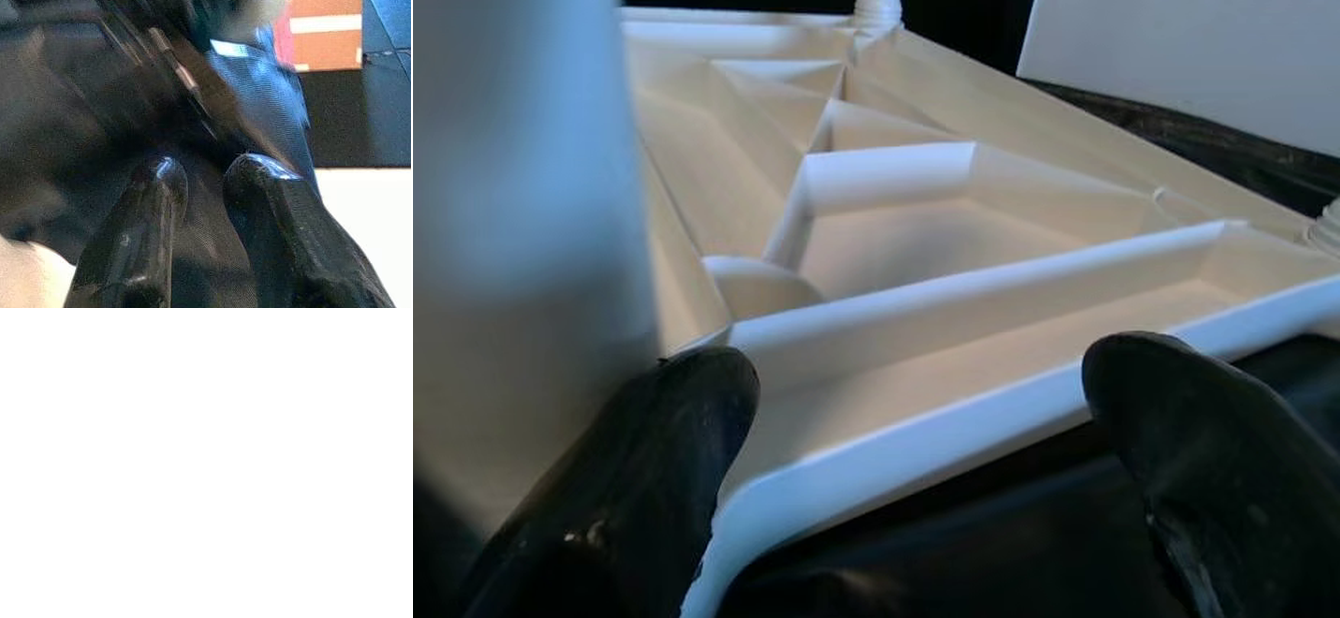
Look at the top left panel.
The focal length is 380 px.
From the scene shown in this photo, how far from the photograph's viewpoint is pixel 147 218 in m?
0.070

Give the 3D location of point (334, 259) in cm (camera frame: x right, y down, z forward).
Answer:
(2.1, 1.7, 6.3)

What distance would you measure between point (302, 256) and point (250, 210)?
0.022 m

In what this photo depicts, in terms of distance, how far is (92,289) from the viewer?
2.36 inches

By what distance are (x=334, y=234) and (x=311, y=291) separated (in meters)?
0.011

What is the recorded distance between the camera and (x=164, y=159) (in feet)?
0.318

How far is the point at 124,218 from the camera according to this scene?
7.0cm

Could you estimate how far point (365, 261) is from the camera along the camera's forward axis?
0.210 ft

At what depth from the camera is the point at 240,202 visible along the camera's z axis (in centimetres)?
9.1

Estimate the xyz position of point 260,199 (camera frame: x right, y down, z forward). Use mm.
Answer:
(11, 9, 79)

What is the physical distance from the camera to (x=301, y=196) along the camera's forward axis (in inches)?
2.89

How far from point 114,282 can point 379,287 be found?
41 millimetres

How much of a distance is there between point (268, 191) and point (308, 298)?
22mm

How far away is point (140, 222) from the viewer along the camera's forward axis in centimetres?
6.9

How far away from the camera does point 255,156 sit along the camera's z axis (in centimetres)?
9.1

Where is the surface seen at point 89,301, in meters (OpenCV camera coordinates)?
(-0.018, 0.023, 0.059)
